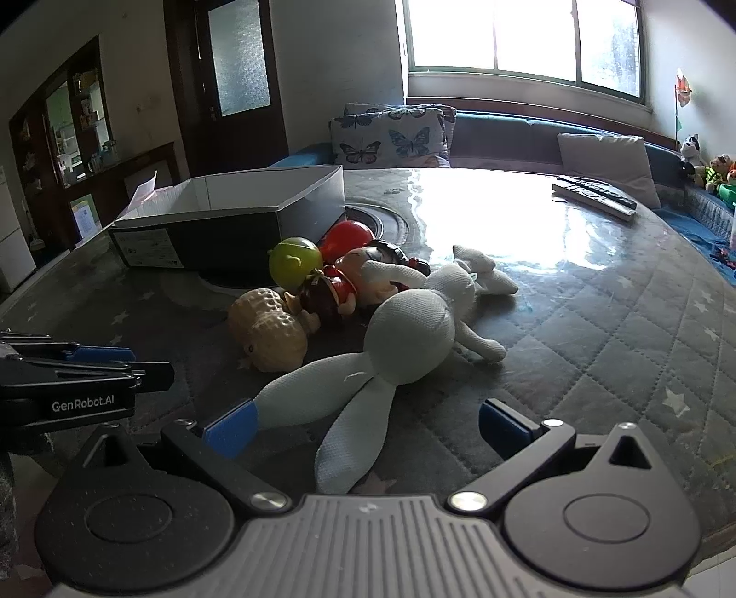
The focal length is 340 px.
Between the peanut at column 267, row 329 and the surface at column 598, row 312, the lens is nearest to the peanut at column 267, row 329.
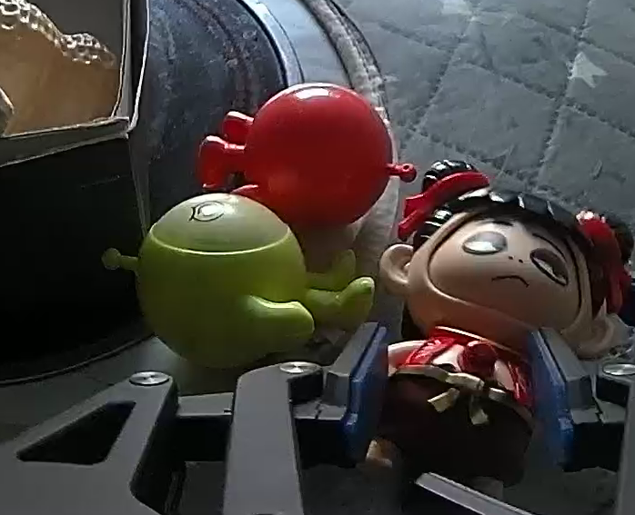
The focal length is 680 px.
Between the green round toy at column 226, row 276 and the round dark inset at column 212, row 58, the lens is nearest to the green round toy.
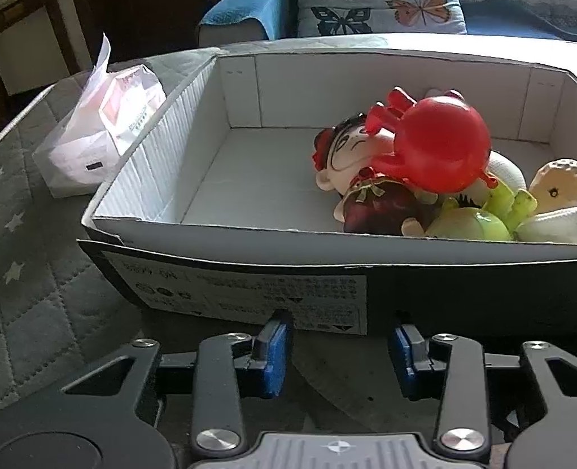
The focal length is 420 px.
Between the dark cardboard box at column 507, row 290 and the maroon toy at column 377, row 206, the lens is nearest to the dark cardboard box.
